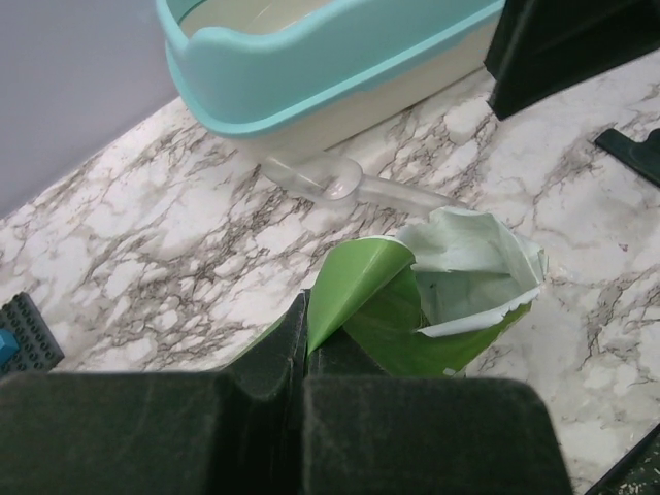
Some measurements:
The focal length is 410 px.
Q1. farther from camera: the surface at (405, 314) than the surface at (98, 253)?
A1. no

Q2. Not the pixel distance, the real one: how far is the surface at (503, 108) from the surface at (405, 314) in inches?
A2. That's roughly 6 inches.

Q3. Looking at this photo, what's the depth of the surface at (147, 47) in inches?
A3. Maybe 23 inches.

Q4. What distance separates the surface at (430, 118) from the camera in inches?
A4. The depth is 20 inches.

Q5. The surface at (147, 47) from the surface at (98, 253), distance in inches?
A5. The distance is about 12 inches.

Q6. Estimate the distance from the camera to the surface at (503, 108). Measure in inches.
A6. Approximately 9 inches.

